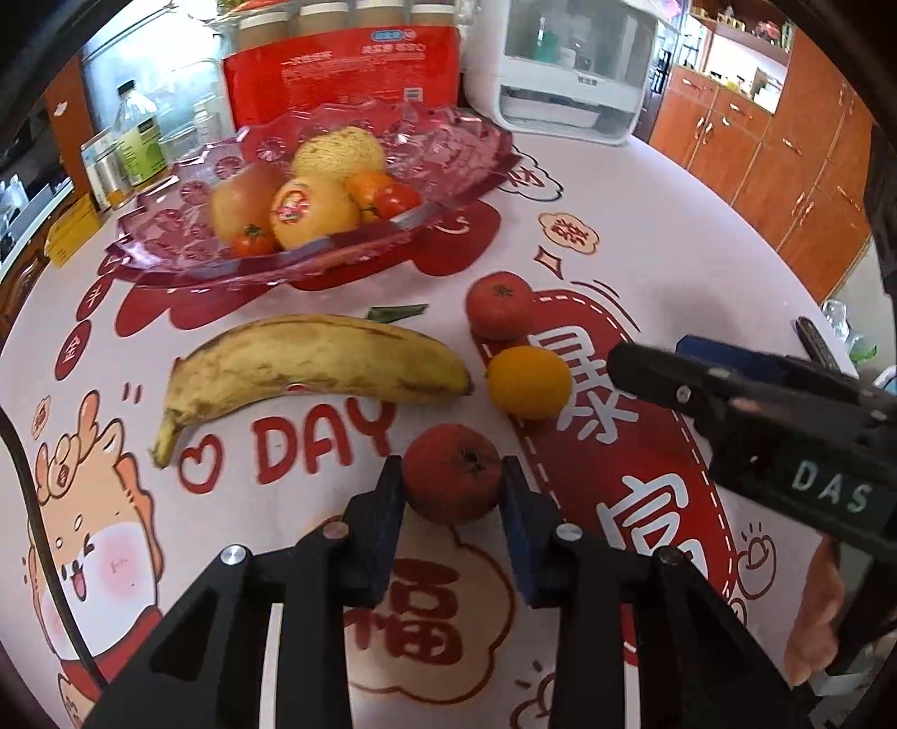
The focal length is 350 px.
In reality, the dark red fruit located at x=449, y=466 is 3 cm wide.
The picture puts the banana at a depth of 13 cm.
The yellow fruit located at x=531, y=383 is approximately 4 cm in width.
